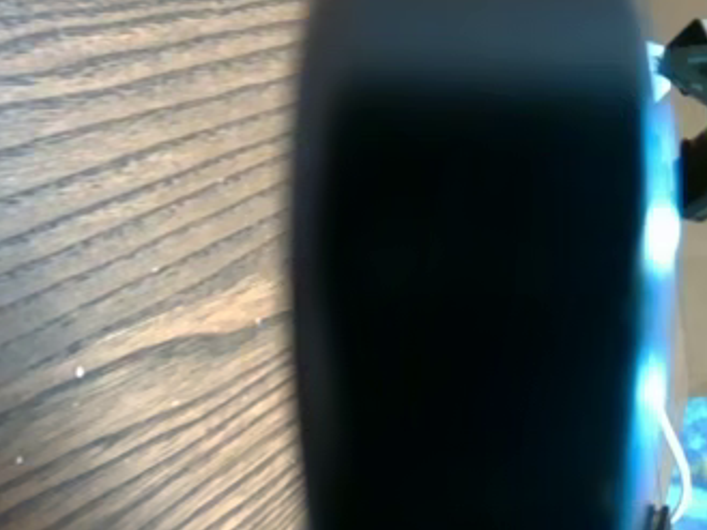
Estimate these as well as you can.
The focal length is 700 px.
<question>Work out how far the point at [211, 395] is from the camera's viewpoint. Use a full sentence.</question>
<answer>In this image, the depth of the point at [211, 395] is roughly 177 mm.</answer>
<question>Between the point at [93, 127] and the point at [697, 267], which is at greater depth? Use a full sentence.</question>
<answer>Comparing the point at [697, 267] and the point at [93, 127], the more distant object is the point at [697, 267].</answer>
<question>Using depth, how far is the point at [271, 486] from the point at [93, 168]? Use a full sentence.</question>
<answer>The distance from the point at [271, 486] to the point at [93, 168] is 94 mm.</answer>
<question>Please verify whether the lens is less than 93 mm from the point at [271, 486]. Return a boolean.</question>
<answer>false</answer>
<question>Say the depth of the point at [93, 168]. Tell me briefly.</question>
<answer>The camera depth at the point at [93, 168] is 154 mm.</answer>
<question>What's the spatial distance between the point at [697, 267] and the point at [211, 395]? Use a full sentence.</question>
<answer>The vector from the point at [697, 267] to the point at [211, 395] has a length of 927 mm.</answer>
